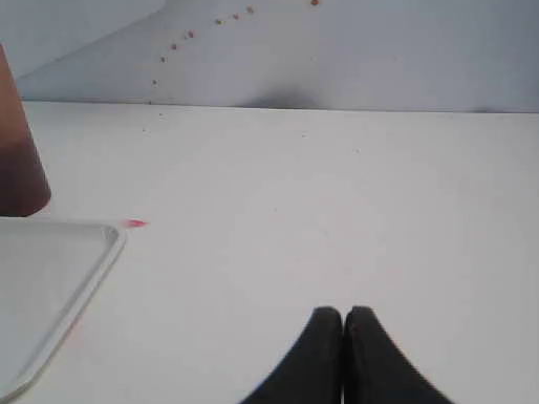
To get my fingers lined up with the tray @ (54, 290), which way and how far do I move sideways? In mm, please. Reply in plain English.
The lateral move that lines the hand up with the tray @ (54, 290) is 212 millimeters left.
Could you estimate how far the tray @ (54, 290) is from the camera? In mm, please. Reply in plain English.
Along the camera's viewing axis, the tray @ (54, 290) is 395 millimeters out.
